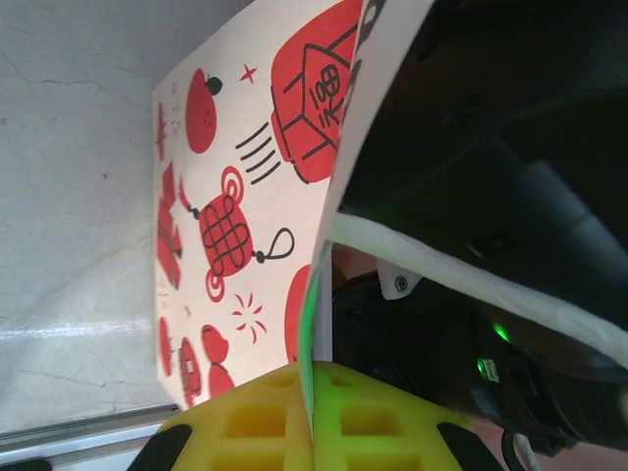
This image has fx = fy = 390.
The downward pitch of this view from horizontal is 57 degrees.
